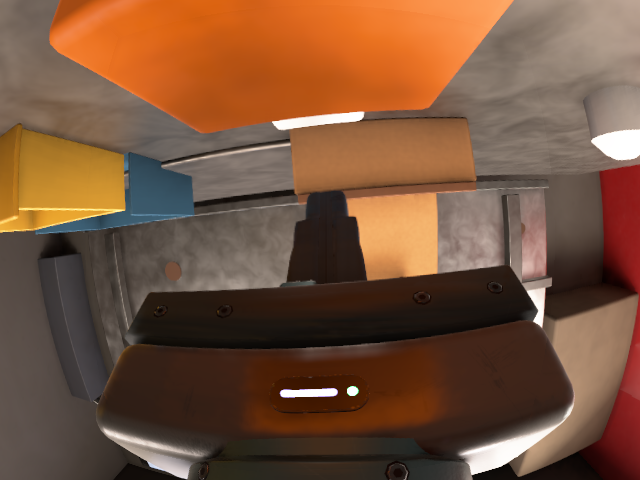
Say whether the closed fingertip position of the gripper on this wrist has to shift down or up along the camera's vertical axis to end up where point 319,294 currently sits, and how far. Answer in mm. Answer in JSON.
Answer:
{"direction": "down", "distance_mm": 32}

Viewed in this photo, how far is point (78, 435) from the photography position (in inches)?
52.06

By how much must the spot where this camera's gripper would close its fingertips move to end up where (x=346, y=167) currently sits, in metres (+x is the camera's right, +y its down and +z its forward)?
(0.018, -0.042, 0.077)

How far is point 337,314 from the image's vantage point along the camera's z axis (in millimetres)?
69

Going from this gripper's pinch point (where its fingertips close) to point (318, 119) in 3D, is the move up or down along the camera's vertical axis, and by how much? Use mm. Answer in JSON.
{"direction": "up", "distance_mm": 45}

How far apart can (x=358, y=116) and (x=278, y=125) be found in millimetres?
43

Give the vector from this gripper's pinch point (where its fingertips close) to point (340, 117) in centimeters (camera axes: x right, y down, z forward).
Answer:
(0.7, -4.6, -1.6)

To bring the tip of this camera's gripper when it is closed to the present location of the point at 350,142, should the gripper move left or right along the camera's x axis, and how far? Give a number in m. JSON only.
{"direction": "right", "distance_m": 0.021}

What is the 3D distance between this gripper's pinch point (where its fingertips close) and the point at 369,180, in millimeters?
90

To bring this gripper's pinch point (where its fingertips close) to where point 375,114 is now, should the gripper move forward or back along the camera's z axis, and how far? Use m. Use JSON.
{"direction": "forward", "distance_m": 0.064}

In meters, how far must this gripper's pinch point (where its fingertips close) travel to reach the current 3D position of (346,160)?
0.092

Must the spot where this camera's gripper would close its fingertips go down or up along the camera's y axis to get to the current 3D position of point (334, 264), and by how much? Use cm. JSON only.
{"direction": "down", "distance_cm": 2.6}

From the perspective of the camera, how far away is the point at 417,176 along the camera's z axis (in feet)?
0.776

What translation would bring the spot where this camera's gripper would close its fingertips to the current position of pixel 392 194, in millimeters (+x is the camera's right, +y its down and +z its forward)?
(55, -19, 73)

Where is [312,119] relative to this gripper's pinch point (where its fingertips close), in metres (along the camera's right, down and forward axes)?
(-0.008, -0.045, -0.016)

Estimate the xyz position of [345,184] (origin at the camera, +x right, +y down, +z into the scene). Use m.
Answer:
(0.021, -0.045, 0.241)

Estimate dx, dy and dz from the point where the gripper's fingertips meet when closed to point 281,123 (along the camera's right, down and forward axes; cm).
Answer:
(-2.4, -4.3, -1.4)

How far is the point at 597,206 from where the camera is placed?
1.322 meters
